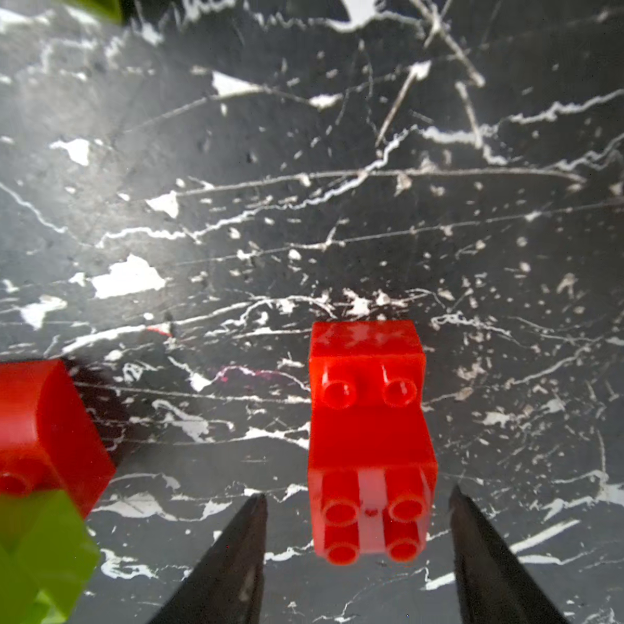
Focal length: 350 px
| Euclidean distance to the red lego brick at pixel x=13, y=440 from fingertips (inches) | 3.9 |
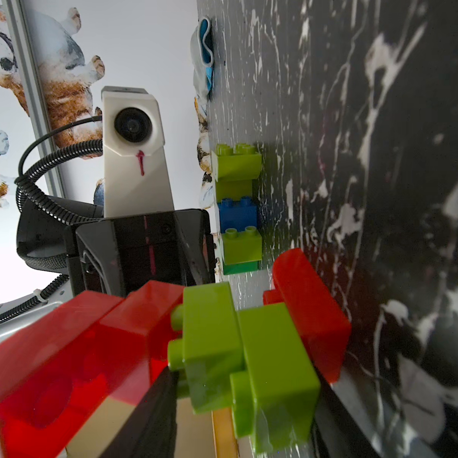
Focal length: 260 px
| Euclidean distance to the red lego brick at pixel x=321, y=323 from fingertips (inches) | 1.4 |
